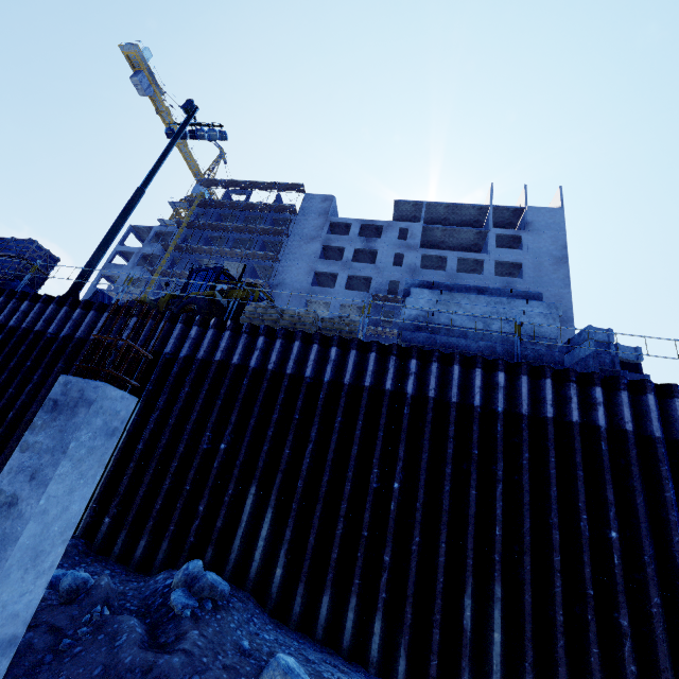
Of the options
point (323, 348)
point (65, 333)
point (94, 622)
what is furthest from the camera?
point (65, 333)

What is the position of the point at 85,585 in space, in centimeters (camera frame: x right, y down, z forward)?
(-392, 379, 524)

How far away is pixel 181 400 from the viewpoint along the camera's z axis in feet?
27.9

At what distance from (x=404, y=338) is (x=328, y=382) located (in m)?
2.51

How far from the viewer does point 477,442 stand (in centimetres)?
725

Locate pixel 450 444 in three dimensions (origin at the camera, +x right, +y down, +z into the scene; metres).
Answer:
(2.38, 2.25, 7.30)

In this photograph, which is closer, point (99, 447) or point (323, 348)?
point (99, 447)

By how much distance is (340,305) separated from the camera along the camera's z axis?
37750 mm

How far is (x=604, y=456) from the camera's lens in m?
6.85

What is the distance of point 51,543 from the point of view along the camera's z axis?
3506 millimetres

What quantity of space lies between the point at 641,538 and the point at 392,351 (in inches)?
229

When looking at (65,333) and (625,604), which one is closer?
(625,604)

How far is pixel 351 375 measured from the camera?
8.31 metres

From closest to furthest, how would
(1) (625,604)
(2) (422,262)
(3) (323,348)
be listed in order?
(1) (625,604)
(3) (323,348)
(2) (422,262)

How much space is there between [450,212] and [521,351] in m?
40.1

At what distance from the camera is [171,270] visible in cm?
4303

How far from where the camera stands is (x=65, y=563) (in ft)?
21.2

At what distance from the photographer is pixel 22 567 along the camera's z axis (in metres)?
3.26

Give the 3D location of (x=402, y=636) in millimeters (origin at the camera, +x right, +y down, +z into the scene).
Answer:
(1108, 5207, 5961)

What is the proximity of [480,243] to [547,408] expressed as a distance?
39446 mm

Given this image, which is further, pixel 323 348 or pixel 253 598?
pixel 323 348

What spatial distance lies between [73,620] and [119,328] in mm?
7168

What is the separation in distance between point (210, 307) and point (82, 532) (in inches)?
290
